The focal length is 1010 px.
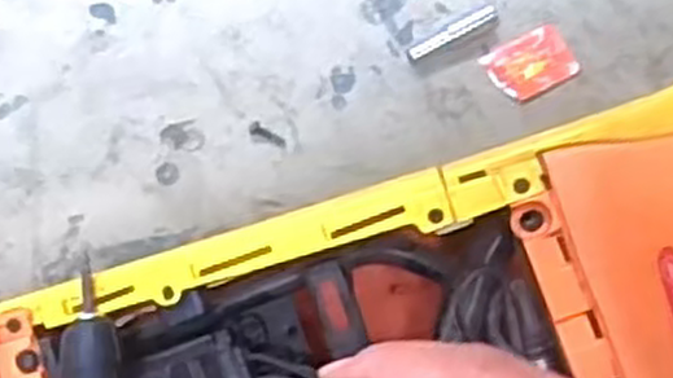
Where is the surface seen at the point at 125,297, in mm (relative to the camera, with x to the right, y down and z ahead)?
(-121, 62, 586)

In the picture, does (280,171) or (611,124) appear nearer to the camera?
(611,124)

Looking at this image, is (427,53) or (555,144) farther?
(427,53)

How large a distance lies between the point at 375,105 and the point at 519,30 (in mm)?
136

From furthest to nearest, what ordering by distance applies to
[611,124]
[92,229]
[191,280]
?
[92,229] > [191,280] > [611,124]

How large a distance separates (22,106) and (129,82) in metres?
0.086

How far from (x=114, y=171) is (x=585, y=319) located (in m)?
0.405

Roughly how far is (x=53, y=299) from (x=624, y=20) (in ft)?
1.659

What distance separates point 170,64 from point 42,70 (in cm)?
10.3

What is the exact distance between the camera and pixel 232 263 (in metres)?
0.582

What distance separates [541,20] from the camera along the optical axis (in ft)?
2.698

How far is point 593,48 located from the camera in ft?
2.675

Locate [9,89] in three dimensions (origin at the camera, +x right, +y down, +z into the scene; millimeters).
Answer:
(-260, -79, 820)

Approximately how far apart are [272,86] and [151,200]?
0.132 m

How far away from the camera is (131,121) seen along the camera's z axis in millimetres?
802

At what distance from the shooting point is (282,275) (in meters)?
0.596

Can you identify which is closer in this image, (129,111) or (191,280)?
(191,280)

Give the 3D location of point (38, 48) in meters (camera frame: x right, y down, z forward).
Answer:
(-0.240, -0.113, 0.830)

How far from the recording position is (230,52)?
822mm

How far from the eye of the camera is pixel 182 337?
617mm

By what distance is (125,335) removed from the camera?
0.611 m

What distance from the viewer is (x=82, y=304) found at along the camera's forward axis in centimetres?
58.8

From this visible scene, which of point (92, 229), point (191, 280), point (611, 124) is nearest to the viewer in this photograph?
point (611, 124)
